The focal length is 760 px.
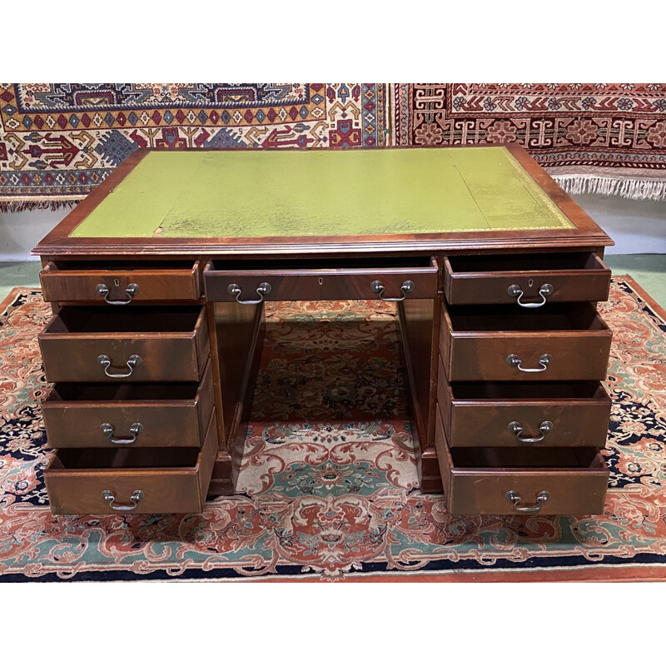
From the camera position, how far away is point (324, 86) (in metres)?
3.16

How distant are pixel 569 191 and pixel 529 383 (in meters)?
1.72

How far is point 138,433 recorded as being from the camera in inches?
66.2

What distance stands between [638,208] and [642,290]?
567mm

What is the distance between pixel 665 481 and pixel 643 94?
1.83 meters

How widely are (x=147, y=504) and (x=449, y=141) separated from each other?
2.16m

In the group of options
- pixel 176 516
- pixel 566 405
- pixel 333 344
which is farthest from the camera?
pixel 333 344

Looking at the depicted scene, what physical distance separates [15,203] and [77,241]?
1.77m

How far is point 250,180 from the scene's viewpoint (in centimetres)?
219

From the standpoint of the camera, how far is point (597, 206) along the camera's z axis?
139 inches

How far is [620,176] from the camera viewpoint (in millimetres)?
3258

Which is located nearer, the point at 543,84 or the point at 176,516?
the point at 176,516

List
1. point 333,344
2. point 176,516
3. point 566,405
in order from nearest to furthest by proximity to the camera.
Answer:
point 566,405 < point 176,516 < point 333,344

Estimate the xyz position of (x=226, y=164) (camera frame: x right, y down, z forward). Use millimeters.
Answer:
(-330, -524, 2365)

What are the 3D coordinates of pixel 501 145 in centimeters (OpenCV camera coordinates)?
(55, -61, 248)

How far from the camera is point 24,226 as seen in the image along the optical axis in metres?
3.55

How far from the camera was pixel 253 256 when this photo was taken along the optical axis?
170cm

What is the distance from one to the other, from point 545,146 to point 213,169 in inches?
63.3

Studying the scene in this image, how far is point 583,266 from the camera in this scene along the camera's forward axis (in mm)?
1747

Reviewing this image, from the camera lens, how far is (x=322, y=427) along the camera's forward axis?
2.30 meters

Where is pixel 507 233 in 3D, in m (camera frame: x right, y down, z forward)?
(0.39, -0.22, 1.72)

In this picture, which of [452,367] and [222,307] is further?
[222,307]

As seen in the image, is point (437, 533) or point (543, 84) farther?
point (543, 84)
